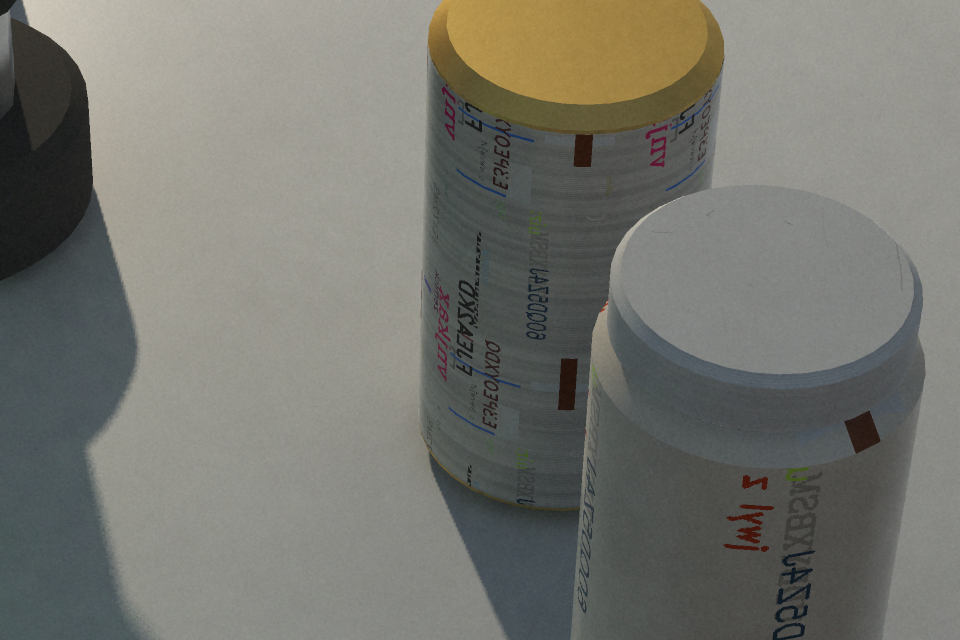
(1) What's the distance from my viewpoint to the jar seen at x=748, y=423? No need to be exact.
Solution: 61cm.
(2) I'd like to know the distance between the jar seen at x=748, y=423 and the can seen at x=544, y=214. No need to be exact.
Solution: 11cm.
(3) Next: the can seen at x=544, y=214 or the spot at x=34, y=199, which is closer to the camera?
Solution: The can seen at x=544, y=214.
(4) Under 100cm from the camera, the spot at x=665, y=210?
Solution: Yes.
(5) Work out how far the spot at x=516, y=190 is from the camera's viewpoint. No need to be exact.
Solution: 71cm.
